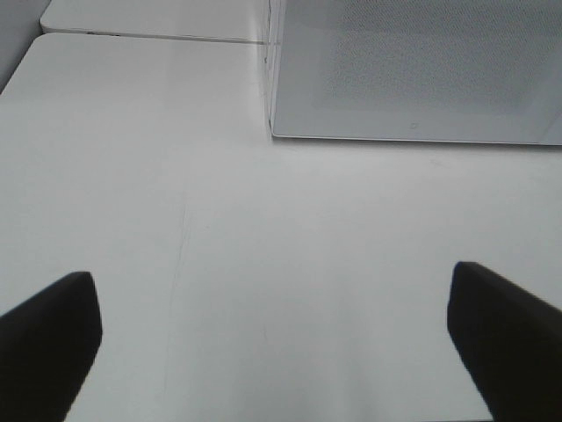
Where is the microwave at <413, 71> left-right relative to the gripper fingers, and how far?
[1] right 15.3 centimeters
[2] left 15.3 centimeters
1
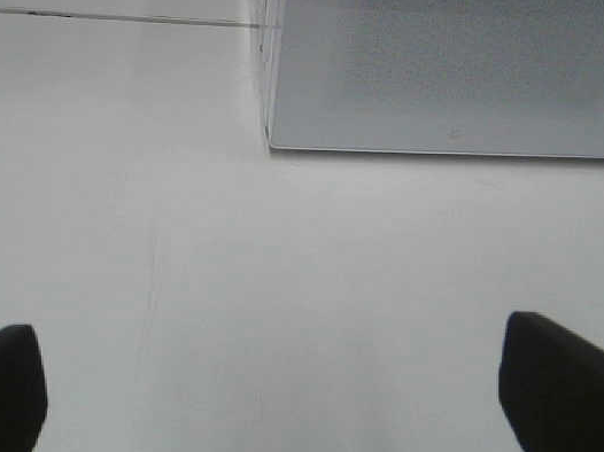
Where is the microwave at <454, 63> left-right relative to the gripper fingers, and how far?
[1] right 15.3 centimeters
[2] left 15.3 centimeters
1
